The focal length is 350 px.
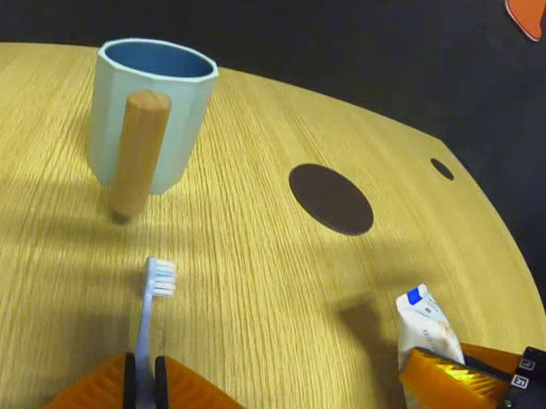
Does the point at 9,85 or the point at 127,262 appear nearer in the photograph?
the point at 127,262

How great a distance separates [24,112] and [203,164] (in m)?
0.187

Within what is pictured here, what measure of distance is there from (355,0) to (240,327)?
520 mm

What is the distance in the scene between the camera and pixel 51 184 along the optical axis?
208mm

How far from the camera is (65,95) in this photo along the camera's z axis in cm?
29.7

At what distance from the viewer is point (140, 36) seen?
42.9 cm

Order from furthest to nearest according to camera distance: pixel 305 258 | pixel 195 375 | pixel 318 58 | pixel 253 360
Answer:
pixel 318 58, pixel 305 258, pixel 253 360, pixel 195 375

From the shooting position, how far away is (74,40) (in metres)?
0.403

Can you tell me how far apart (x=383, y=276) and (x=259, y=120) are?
0.247 metres

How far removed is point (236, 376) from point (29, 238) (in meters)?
0.162

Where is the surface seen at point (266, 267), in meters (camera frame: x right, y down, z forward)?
(-0.003, 0.051, 0.244)

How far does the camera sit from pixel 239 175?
30.8 centimetres

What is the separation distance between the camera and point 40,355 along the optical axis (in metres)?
0.127

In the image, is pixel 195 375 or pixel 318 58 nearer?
pixel 195 375

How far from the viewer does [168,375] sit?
0.115 m

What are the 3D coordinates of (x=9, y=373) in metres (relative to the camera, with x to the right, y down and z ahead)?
(-0.121, 0.099, 0.110)

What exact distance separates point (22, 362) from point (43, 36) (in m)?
0.524

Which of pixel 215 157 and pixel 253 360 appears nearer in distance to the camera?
pixel 253 360

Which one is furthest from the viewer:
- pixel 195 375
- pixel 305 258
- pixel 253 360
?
pixel 305 258

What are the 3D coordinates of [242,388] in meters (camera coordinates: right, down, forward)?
(-0.008, 0.117, 0.168)

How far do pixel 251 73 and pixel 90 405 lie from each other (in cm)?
54.8

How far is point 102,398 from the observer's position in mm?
87

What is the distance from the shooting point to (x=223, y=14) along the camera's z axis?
1.403 feet
